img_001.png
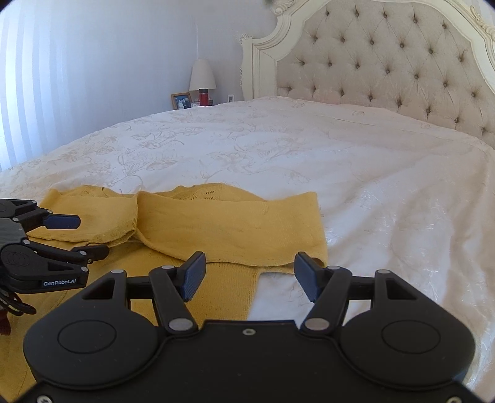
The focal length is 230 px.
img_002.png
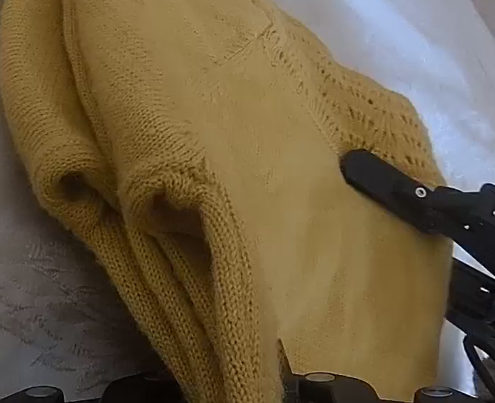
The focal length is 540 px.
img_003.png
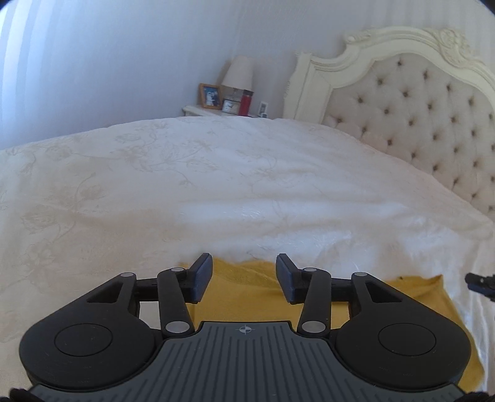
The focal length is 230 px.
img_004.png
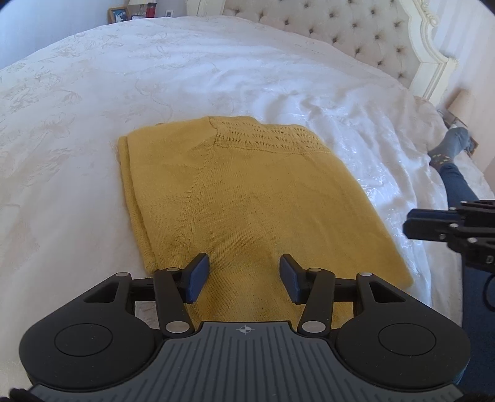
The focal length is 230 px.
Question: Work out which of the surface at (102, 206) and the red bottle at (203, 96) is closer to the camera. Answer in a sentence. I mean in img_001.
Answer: Between the surface at (102, 206) and the red bottle at (203, 96), the one that comes first in depth is the surface at (102, 206).

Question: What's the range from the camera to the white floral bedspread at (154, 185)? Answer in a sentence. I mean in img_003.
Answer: The estimated depth of the white floral bedspread at (154, 185) from the camera is 34.8 cm.

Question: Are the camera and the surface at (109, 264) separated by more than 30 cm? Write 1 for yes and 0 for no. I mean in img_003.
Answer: 0

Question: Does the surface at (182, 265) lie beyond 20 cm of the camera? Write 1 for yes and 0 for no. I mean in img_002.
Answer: 0

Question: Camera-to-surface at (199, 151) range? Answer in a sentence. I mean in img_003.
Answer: From the lens, the surface at (199, 151) is about 48.5 cm away.

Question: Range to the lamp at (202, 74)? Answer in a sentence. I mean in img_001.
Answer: Relative to the camera, the lamp at (202, 74) sits at a depth of 152.3 cm.

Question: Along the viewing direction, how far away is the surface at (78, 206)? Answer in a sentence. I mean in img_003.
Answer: The camera sees the surface at (78, 206) at a depth of 25.6 cm.

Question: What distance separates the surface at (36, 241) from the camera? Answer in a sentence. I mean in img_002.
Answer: In camera coordinates, the surface at (36, 241) has a depth of 11.8 cm.

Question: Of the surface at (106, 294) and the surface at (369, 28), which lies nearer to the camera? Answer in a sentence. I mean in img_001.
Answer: Between the surface at (106, 294) and the surface at (369, 28), the lens is nearest to the surface at (106, 294).

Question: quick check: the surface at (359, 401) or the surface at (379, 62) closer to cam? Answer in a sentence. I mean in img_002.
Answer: Comparing the surface at (359, 401) and the surface at (379, 62), the smaller distance from the camera belongs to the surface at (359, 401).

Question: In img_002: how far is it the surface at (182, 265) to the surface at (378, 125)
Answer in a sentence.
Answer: A string stretched from the surface at (182, 265) to the surface at (378, 125) would measure 18.7 cm.

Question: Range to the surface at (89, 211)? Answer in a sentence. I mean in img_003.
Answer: Looking through the camera, the surface at (89, 211) is about 25.8 cm away.

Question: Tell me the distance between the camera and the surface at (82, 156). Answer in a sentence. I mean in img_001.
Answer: The surface at (82, 156) lies at roughly 54.1 cm from the camera.

